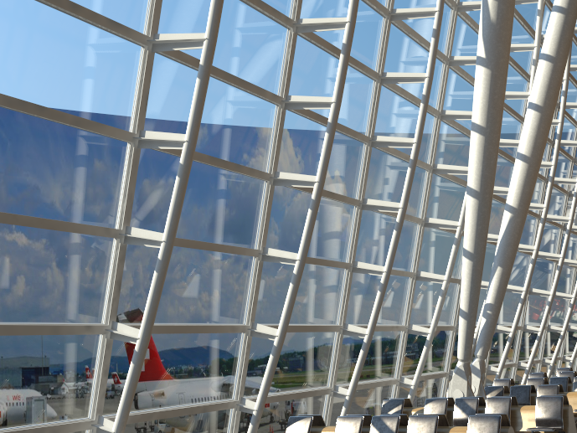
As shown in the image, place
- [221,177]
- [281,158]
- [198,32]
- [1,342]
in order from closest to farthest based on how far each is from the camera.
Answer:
[1,342]
[198,32]
[221,177]
[281,158]

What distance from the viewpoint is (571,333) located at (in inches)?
1068

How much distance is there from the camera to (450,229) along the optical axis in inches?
588

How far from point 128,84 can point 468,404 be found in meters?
7.48

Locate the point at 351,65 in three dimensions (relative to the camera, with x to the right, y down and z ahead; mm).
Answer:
(1044, -2485, 12445)

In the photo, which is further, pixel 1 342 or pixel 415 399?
pixel 415 399

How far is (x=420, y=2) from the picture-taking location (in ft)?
46.9

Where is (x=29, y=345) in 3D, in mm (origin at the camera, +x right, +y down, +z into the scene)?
(-2725, 1360, 7734)

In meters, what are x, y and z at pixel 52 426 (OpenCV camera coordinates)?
(-2.58, 2.30, 7.96)

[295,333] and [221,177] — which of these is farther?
[295,333]

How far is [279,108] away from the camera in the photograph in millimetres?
10911

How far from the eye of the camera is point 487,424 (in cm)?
879

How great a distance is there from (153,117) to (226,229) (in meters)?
2.02

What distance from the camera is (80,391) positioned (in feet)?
27.4

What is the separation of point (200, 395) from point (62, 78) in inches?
183

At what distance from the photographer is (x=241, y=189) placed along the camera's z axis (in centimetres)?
1039

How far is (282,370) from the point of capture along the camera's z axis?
1166 cm

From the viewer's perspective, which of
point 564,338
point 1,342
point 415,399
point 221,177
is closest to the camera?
point 1,342

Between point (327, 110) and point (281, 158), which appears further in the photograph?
point (327, 110)

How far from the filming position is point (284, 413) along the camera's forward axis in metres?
11.8

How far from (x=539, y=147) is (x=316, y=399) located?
7136mm

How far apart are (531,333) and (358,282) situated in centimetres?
1165

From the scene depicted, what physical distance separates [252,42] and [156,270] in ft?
12.4
